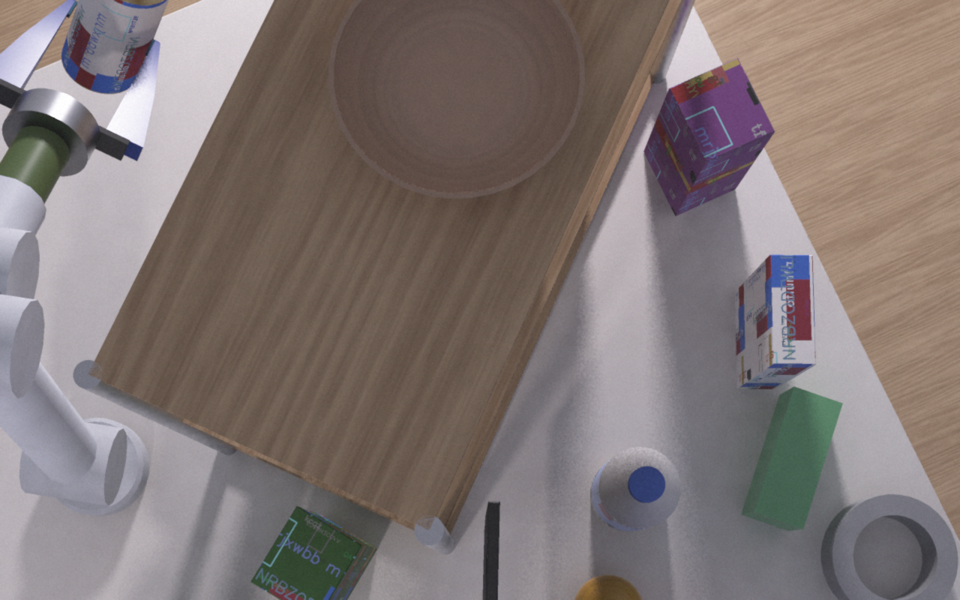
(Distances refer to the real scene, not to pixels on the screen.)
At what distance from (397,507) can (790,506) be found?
22.68 inches

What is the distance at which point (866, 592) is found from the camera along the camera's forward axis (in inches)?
54.94

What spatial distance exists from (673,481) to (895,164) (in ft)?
4.26

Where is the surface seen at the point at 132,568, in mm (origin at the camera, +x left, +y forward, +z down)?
(323, 1444, 250)

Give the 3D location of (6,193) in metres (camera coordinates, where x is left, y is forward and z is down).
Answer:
(0.339, 1.112, -0.076)

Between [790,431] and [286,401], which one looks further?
[790,431]

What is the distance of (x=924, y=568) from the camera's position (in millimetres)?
1437

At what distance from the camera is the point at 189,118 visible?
1518 mm

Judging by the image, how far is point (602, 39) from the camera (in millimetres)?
967

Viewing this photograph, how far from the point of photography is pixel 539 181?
951 mm

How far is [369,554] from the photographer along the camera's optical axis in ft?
4.54

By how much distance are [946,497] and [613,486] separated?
122.5cm

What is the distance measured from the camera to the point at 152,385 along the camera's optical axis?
0.93m

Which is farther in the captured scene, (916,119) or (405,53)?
(916,119)

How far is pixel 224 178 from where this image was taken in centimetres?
95.0

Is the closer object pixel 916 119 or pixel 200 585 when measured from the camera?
pixel 200 585

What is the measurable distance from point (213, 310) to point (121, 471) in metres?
0.49
